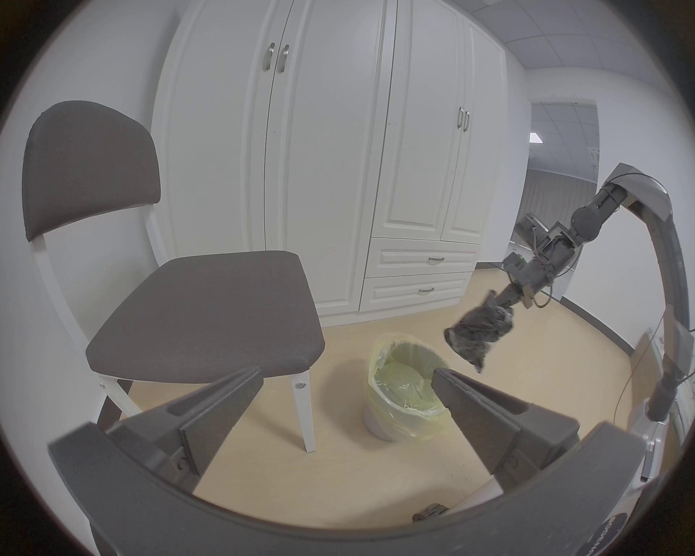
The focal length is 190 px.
[request] Camera-to-pixel [489, 274] range? (in mm)
[reply] 1913 mm
[request] Camera-to-pixel [292, 223] range? (in mm)
[reply] 620 mm
[request] Camera-to-pixel [261, 401] range? (in mm)
[reply] 510 mm
[request] Camera-to-pixel [471, 210] range? (in mm)
[reply] 866 mm
[request] Camera-to-pixel [512, 198] range? (in mm)
[reply] 1749 mm
[request] Camera-to-pixel [300, 299] range? (in mm)
[reply] 296 mm
[request] What depth would a depth sensor at the camera report for pixel [208, 251]? (in mm)
[reply] 557 mm
[request] Pixel [261, 401] from pixel [300, 299], distance? (in mm)
[reply] 472 mm
